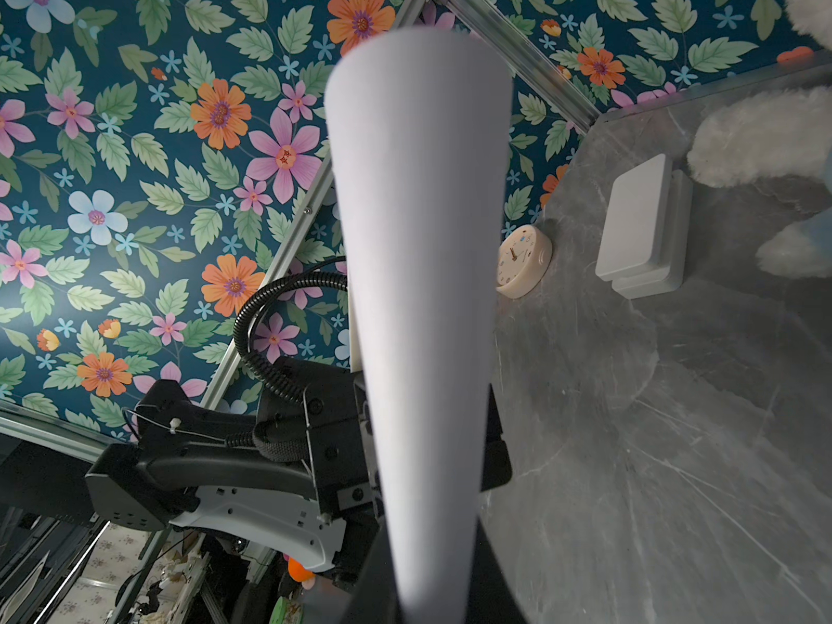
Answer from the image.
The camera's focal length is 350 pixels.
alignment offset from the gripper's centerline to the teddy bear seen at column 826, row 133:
right: 30 cm, up: 8 cm
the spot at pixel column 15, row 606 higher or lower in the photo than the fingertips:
lower
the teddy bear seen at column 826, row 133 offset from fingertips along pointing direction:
23 cm
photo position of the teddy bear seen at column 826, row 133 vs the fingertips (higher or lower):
higher
